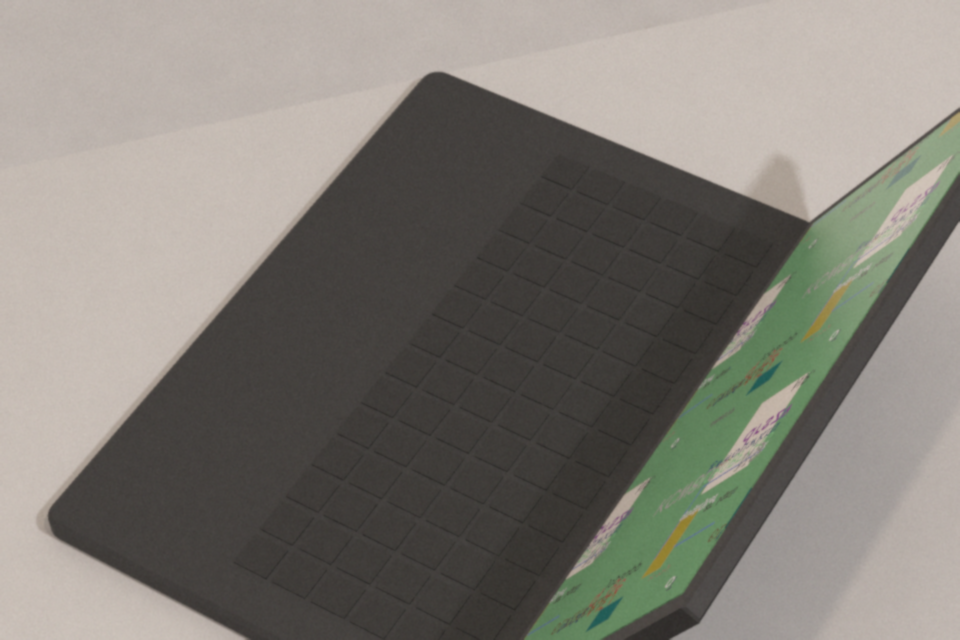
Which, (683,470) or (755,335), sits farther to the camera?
(755,335)

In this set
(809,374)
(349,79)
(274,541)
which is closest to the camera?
(809,374)

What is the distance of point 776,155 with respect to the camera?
3.806 feet

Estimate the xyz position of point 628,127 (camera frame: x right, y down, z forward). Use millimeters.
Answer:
(71, -92, 1175)

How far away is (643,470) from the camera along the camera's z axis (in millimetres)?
1017

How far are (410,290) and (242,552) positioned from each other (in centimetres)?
15.4

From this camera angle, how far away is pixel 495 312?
108.8cm

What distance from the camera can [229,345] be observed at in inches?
42.60

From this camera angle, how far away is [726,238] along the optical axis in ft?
3.644

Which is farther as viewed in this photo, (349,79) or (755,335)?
(349,79)

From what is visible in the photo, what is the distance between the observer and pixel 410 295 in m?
1.097

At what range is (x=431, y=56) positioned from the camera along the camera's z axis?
230.7 cm

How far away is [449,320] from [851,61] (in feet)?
0.842

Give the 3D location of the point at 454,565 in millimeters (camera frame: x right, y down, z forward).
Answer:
(-10, 100, 1003)

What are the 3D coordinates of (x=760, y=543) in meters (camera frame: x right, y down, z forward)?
(0.116, 0.092, 1.020)

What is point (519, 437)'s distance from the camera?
104.5cm

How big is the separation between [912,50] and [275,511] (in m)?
0.404

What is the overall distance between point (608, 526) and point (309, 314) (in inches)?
7.17

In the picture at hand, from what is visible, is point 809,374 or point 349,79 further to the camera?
point 349,79

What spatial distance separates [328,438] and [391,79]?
1.271 m

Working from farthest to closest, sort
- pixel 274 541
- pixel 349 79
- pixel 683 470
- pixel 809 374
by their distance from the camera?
pixel 349 79
pixel 274 541
pixel 683 470
pixel 809 374

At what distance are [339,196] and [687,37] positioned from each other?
201mm

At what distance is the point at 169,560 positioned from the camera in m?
1.011
